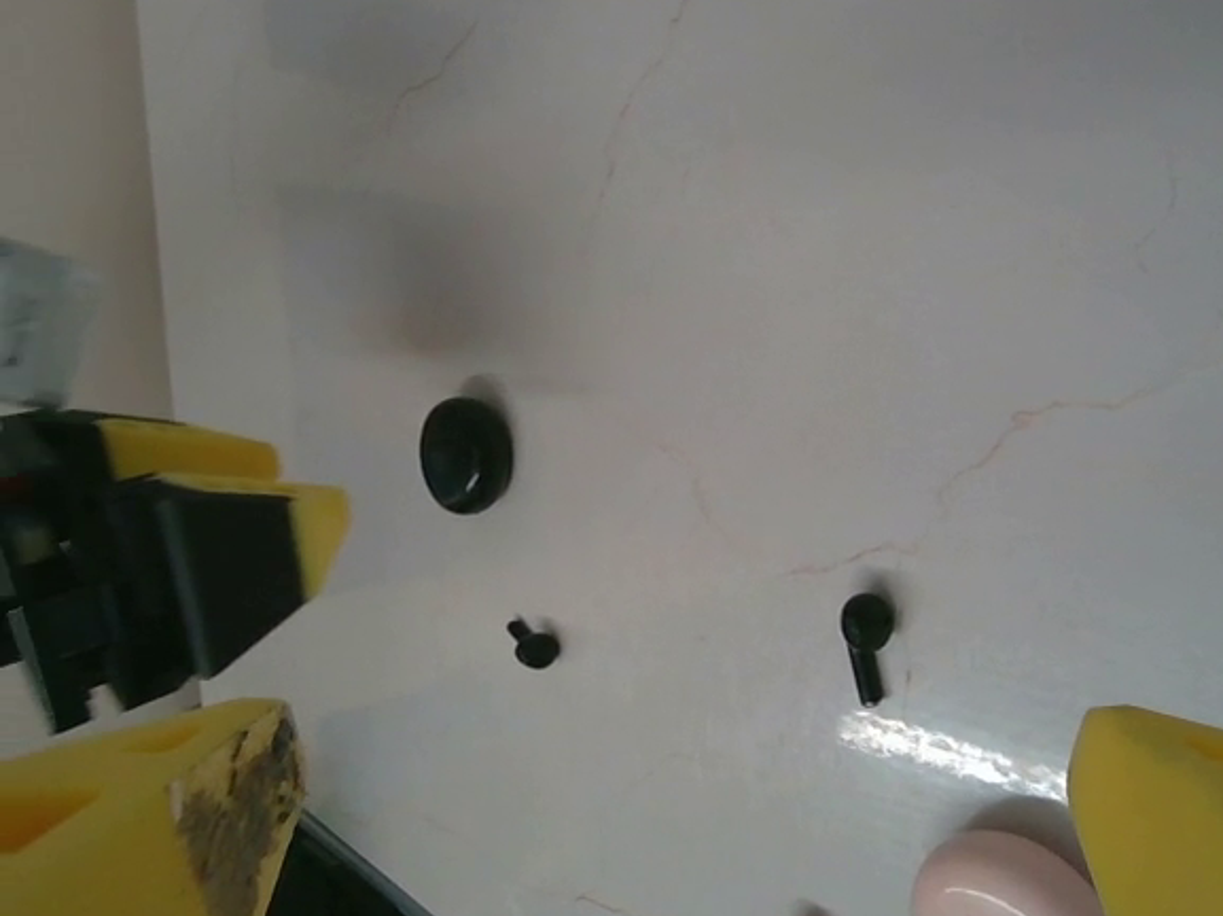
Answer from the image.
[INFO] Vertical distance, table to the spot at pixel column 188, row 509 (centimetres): 12.8
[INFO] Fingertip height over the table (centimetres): 13.2
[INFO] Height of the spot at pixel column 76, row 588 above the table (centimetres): 15.4
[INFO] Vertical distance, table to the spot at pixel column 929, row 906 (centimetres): 1.7
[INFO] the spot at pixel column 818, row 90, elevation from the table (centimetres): 0.0
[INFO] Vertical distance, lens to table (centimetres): 19.7
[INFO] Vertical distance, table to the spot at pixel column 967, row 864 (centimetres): 1.7
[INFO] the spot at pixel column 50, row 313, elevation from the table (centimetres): 15.3
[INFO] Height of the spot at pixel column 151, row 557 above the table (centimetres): 13.7
